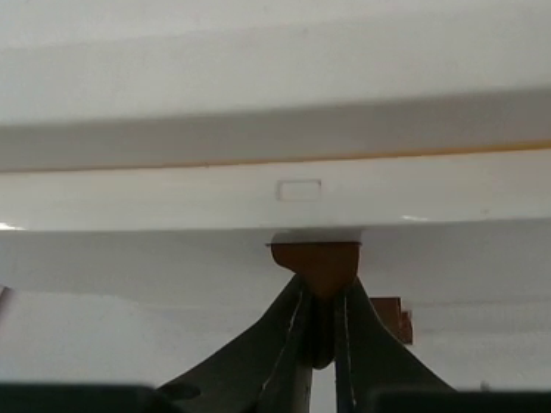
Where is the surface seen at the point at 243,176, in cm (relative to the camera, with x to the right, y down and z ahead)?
(-0.6, -0.6, 11.3)

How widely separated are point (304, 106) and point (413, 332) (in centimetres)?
24.4

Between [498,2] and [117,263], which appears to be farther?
[117,263]

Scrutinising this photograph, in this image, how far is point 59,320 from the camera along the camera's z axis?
1.236 ft

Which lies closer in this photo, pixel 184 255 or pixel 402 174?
pixel 402 174

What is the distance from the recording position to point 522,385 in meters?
0.289

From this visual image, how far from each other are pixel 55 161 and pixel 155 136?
25 mm

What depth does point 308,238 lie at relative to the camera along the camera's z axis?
0.117m

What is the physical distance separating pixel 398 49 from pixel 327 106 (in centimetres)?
1.5

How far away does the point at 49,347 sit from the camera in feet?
1.222

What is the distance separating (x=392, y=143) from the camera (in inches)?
4.05

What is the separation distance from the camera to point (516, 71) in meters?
0.087

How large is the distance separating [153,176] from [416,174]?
51mm

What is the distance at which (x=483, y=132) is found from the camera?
0.318ft

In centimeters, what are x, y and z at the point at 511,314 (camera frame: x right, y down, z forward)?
(12.9, 5.9, 30.1)

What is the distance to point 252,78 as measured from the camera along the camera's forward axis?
98 millimetres

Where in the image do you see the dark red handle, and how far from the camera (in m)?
(317, 260), 0.123 m

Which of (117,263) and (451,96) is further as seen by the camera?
(117,263)
